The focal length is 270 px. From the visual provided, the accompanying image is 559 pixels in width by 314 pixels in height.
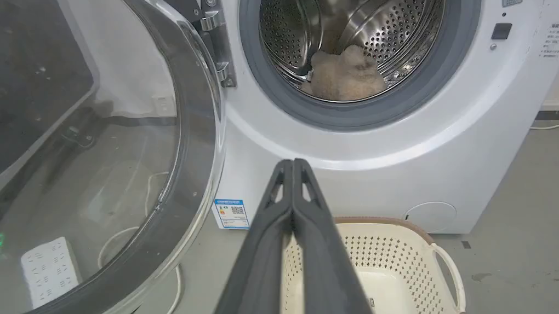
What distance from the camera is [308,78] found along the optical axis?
739 millimetres

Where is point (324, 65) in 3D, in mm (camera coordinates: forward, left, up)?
(667, -113, 232)

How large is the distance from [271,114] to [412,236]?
35.8cm

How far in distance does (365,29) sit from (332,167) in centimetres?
42.3

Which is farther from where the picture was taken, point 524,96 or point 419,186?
point 419,186

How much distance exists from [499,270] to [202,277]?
0.68 meters

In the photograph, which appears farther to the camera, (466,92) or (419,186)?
(419,186)

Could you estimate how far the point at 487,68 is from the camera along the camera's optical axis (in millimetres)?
380

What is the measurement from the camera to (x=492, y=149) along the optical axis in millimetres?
446

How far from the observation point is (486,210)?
0.68 meters

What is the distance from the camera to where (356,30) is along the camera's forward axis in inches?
27.75

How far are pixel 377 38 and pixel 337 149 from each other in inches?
14.78

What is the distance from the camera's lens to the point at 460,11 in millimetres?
339

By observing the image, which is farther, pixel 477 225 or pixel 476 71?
pixel 477 225

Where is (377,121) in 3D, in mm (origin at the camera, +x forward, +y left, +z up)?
(466, -175, 64)

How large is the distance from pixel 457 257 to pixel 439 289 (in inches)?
8.47

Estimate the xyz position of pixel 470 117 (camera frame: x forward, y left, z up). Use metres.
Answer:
(0.424, -0.322, 0.066)

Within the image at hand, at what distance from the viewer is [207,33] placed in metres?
0.37

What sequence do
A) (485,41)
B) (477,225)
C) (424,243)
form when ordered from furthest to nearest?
(477,225), (424,243), (485,41)

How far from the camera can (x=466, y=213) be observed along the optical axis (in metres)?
0.56

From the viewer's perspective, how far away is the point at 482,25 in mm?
347

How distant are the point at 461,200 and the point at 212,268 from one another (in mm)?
577

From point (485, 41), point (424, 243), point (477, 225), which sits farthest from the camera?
point (477, 225)
